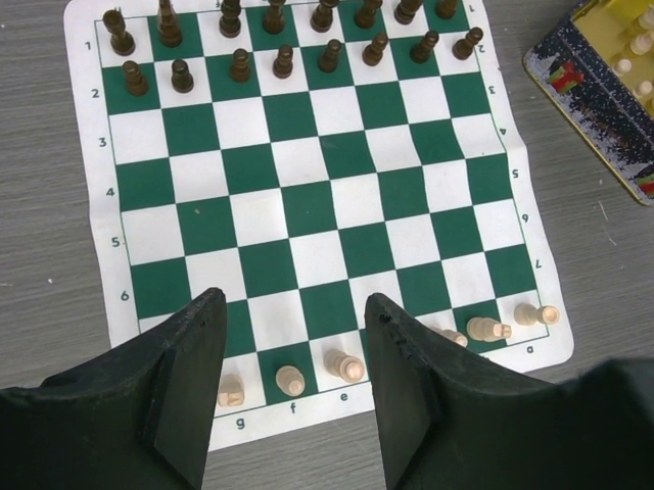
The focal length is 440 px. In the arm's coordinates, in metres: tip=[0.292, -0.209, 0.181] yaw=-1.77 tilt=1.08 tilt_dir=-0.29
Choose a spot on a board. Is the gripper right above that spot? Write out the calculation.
Board: at (315, 189)
Going straight down, the gripper lands at: (258, 320)
Gap right in the image ≈ 0.040 m
Gap up in the image ≈ 0.096 m
Image right, in the arm's axes = (cos(yaw), sin(yaw)) = (cos(-1.77), sin(-1.77)) = (-0.198, -0.980)
Image up, in the arm's axes = (-sin(yaw), cos(yaw)) = (0.980, -0.198)
Move = gap right × image right + gap up × image up = 0.040 × (-0.198, -0.980) + 0.096 × (0.980, -0.198) = (0.086, -0.058) m
New position = tip + move = (0.292, -0.209) + (0.086, -0.058) = (0.378, -0.267) m
Length of the move = √(0.086² + (-0.058)²) = 0.104 m
Lined up (within 0.02 m)? 0.104 ≥ 0.02, so no
